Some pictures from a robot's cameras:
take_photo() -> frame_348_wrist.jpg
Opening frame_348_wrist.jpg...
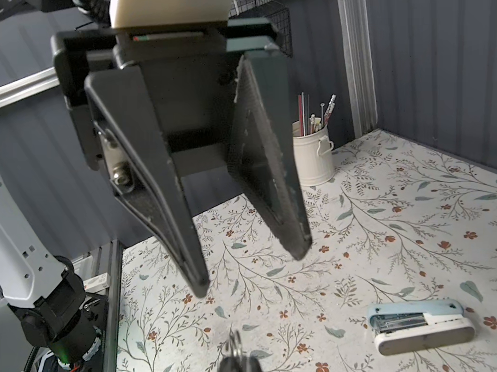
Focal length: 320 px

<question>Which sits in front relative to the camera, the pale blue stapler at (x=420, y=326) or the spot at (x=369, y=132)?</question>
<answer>the pale blue stapler at (x=420, y=326)</answer>
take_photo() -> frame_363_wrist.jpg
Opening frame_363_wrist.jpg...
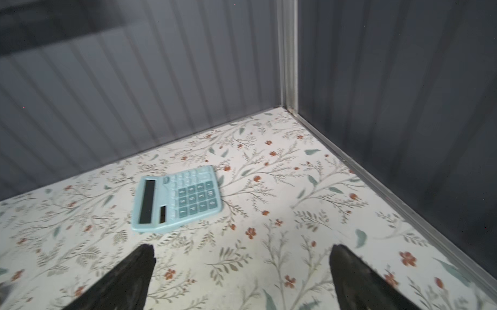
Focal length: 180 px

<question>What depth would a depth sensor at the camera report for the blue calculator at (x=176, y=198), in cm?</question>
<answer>about 33.0 cm</answer>
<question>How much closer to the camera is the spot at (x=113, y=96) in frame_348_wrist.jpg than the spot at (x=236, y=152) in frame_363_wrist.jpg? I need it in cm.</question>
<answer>32.1 cm</answer>
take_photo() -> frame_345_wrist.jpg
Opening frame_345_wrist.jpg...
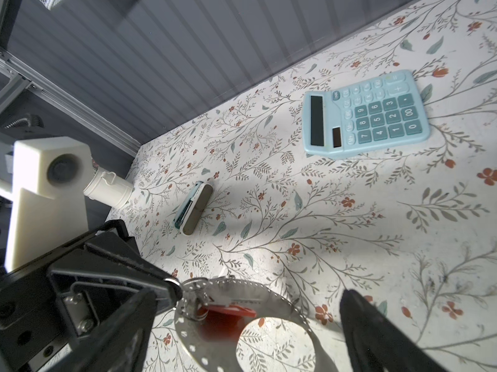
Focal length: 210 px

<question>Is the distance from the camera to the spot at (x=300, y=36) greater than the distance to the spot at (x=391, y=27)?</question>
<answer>yep</answer>
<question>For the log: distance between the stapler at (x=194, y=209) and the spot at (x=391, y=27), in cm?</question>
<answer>about 46.6 cm</answer>
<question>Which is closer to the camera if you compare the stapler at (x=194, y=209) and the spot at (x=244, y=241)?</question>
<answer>the spot at (x=244, y=241)</answer>
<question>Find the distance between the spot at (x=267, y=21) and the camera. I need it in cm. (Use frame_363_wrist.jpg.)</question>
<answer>about 45.8 cm</answer>
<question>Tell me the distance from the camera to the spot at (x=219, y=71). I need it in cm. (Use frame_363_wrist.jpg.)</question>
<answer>about 48.7 cm</answer>
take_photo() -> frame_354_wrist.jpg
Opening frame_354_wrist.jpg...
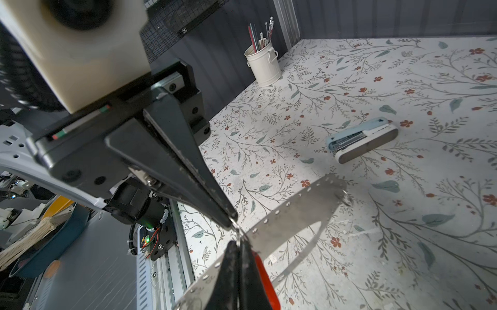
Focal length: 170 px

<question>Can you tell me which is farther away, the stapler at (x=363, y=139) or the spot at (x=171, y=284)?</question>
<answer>the spot at (x=171, y=284)</answer>
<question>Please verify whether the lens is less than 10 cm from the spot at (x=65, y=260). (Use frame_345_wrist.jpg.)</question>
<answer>nope</answer>
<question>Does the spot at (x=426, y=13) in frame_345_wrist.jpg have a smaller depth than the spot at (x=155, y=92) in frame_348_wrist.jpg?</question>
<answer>nope</answer>
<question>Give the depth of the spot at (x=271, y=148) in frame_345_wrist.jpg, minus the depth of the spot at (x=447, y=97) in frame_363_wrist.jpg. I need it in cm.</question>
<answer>17.7 cm</answer>
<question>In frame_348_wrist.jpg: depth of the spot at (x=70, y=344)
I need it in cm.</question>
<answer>about 46.3 cm</answer>
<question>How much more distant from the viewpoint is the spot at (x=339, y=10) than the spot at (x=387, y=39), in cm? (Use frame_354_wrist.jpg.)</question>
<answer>about 9.1 cm</answer>
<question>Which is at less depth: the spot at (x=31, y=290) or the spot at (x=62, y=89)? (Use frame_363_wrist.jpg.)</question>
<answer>the spot at (x=31, y=290)</answer>
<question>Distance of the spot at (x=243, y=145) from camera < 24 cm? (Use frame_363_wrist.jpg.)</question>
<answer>nope</answer>
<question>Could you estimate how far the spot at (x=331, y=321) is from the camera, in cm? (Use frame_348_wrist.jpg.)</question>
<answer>about 42.7 cm</answer>
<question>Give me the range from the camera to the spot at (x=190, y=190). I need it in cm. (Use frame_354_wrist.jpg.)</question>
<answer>about 9.5 cm</answer>
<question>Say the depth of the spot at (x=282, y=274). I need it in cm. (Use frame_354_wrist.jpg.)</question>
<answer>about 26.7 cm</answer>
